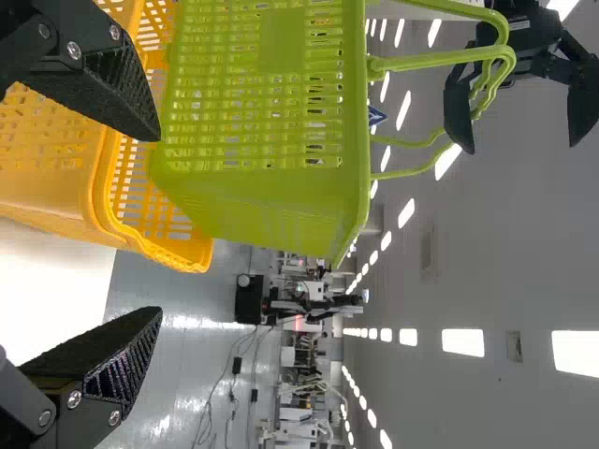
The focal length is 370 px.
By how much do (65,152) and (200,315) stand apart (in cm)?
313.1

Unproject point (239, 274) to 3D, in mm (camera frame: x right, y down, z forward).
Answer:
(-803, 652, 4598)

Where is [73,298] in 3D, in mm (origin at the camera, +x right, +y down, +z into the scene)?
(-310, 103, 492)

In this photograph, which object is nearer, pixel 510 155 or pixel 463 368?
pixel 510 155

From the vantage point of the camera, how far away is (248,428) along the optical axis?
5.609 metres

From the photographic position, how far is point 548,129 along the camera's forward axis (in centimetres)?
285.6

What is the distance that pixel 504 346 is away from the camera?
335.7 centimetres

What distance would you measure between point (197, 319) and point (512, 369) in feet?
9.074

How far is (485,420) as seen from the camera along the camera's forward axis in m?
3.621

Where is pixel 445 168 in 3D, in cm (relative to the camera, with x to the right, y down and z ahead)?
(198.0, -75.3, 515.6)

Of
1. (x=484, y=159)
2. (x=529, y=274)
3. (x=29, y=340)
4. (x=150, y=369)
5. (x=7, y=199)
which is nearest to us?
(x=7, y=199)

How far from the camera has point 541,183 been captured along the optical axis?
2919 millimetres

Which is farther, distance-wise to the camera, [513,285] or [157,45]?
[513,285]

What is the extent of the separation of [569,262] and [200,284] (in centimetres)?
281.6

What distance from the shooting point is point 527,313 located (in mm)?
3017

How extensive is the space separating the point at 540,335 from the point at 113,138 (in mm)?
3366

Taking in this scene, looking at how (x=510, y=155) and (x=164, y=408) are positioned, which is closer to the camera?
(x=164, y=408)

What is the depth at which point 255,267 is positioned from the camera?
5560 millimetres

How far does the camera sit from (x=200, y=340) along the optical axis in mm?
3229

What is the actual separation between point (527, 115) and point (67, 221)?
12.130 feet

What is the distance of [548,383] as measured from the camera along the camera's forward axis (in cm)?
269.2

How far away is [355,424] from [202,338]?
6.247 meters

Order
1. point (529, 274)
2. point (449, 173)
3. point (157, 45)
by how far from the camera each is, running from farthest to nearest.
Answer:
point (449, 173) → point (529, 274) → point (157, 45)
